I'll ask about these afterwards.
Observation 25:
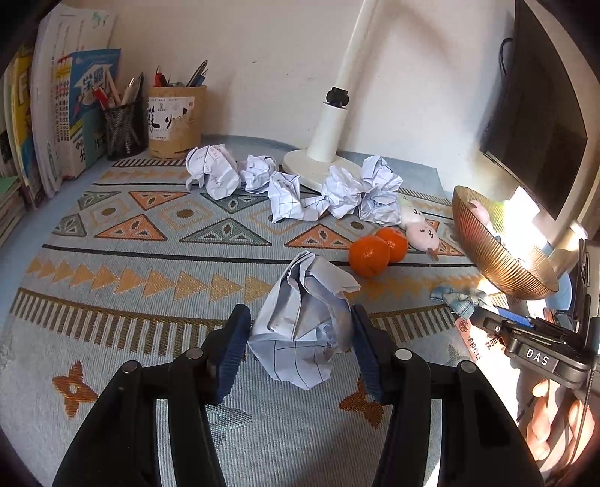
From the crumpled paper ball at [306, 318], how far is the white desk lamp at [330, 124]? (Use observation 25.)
Approx. 32.2 centimeters

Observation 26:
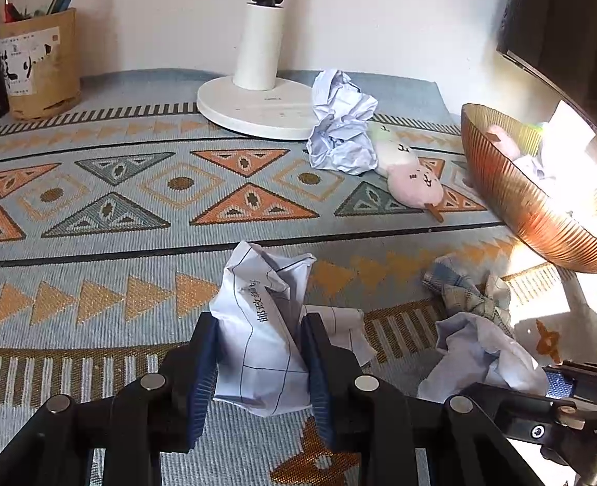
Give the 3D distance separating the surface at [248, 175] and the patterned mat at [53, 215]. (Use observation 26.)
Approx. 14.7 centimeters

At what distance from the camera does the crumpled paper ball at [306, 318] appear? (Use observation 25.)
Approx. 10.3 centimeters

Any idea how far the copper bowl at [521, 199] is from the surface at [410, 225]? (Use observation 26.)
Approx. 10.3 centimeters

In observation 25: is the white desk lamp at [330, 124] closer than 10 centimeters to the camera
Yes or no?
No

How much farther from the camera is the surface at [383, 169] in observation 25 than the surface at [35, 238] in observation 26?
14.2 centimeters

